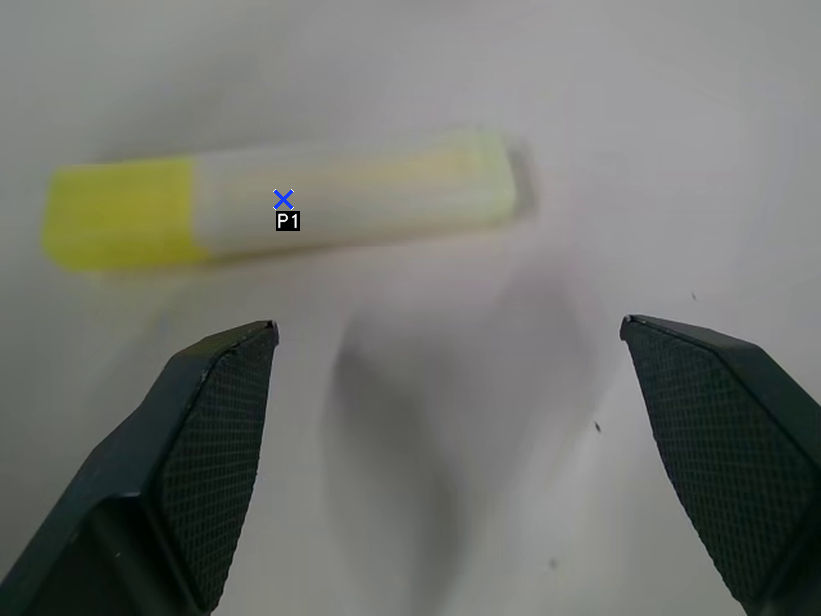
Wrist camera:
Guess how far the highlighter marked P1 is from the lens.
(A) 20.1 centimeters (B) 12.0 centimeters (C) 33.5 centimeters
B
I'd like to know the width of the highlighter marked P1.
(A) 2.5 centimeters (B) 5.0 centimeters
A
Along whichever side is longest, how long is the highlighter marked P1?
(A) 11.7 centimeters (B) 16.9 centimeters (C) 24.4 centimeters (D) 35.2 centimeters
A
